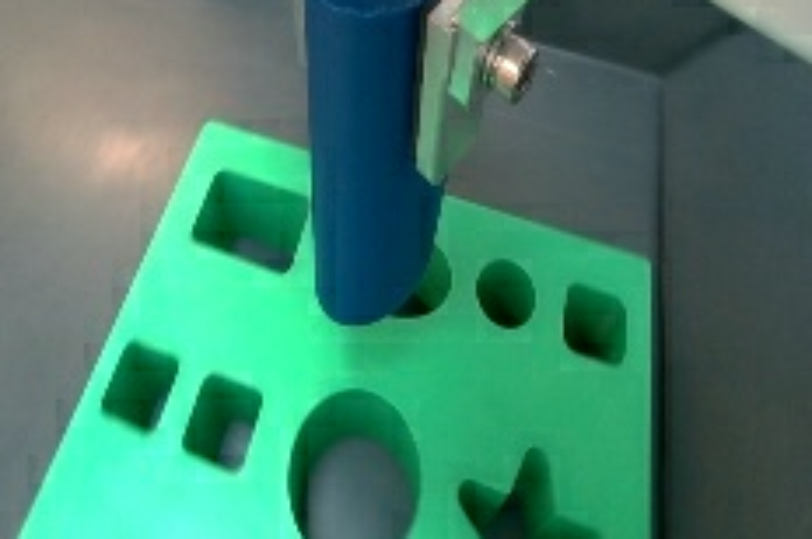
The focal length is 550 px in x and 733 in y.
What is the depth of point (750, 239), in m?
0.261
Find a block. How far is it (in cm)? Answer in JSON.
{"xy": [509, 397], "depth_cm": 22.8}
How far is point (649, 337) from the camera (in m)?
0.237
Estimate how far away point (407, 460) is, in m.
0.241
